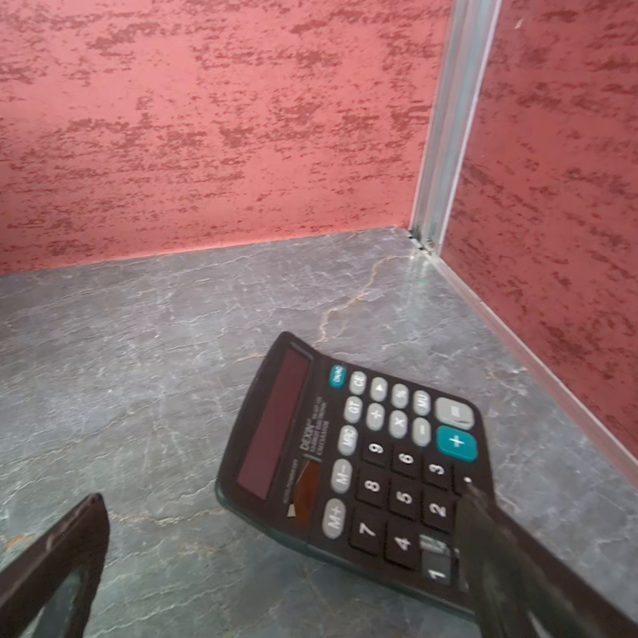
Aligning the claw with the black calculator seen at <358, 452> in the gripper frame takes 49 mm right and 74 mm down.
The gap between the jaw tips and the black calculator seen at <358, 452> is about 125 mm.
